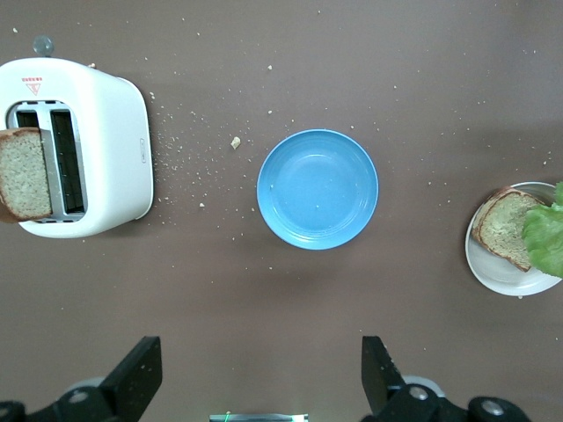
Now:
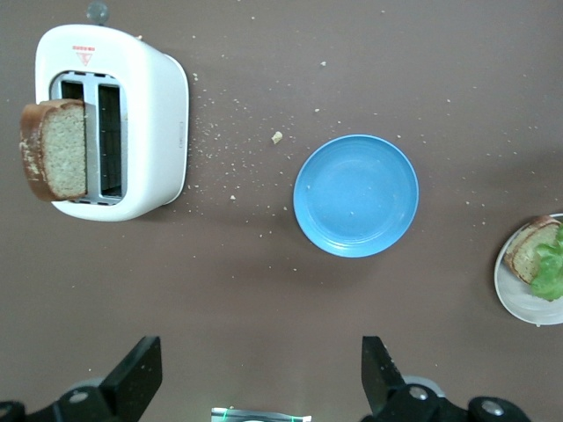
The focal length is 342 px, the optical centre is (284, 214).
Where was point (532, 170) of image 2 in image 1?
[488, 143]
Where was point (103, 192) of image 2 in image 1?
[68, 211]
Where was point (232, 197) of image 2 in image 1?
[201, 204]
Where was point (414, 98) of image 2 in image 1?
[361, 89]
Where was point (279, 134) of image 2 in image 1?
[237, 139]
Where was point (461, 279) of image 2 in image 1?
[435, 259]
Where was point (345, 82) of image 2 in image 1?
[293, 82]
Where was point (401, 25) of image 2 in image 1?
[338, 22]
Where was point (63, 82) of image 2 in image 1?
[18, 112]
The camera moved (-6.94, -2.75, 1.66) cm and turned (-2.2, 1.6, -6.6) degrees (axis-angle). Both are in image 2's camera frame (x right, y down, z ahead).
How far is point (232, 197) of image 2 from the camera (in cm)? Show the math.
In image 1: (201, 204)
Lens distortion: small
Without the rotation = (201, 204) rotated by (2.2, -1.6, 6.6) degrees = (193, 181)
Disparity in x = 193 - 232 = -39 px
Pixels from centre = 193 - 284 = -91 px
Depth = (focal length × move right - pixels from centre × move ahead) / disparity = (342 × (-6.94) - (-91) × 1.66) / (-39) = (-2373.48 - (-151.06)) / (-39) = -2222.42 / (-39) = 57.0 cm
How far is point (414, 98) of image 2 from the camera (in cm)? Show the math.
In image 1: (361, 89)
Lens distortion: small
Without the rotation = (361, 89) rotated by (2.2, -1.6, 6.6) degrees = (367, 84)
Disparity in x = 367 - 414 = -47 px
Pixels from centre = 367 - 284 = 83 px
Depth = (focal length × move right - pixels from centre × move ahead) / disparity = (342 × (-6.94) - 83 × 1.66) / (-47) = (-2373.48 - 137.78) / (-47) = -2511.26 / (-47) = 53.4 cm
